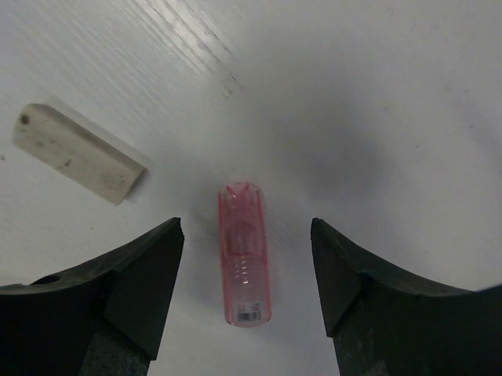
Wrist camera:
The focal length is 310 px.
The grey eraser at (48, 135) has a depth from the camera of 13.4 centimetres.
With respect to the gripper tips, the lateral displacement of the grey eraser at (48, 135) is 8.7 centimetres to the left.
